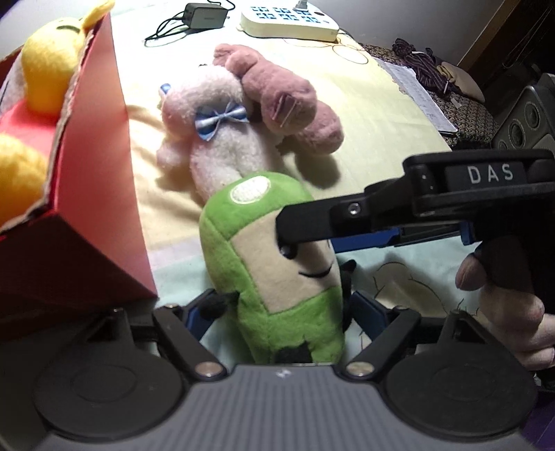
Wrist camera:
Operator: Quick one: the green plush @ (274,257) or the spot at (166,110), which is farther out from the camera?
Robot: the spot at (166,110)
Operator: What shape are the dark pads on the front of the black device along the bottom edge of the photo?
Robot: The pads are round.
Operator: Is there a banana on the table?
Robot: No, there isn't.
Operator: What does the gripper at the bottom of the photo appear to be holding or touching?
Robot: A green plush toy
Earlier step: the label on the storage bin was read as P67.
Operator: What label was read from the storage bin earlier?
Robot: P67
